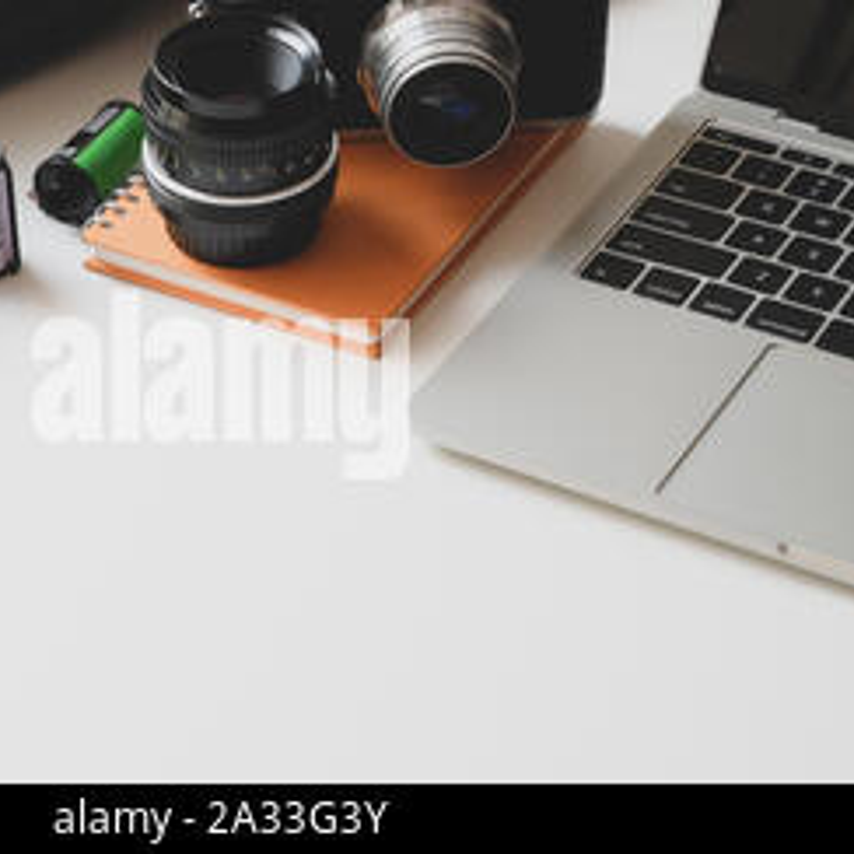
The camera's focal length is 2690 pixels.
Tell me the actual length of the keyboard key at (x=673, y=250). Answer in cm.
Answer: 3.7 cm
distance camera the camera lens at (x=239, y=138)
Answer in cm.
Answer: 78.8 cm
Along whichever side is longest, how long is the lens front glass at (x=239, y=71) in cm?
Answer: 3.9 cm
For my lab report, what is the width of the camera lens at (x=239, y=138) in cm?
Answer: 5.7 cm
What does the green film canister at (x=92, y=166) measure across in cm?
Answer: 2.1 cm
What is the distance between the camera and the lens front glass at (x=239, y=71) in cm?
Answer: 82.0 cm
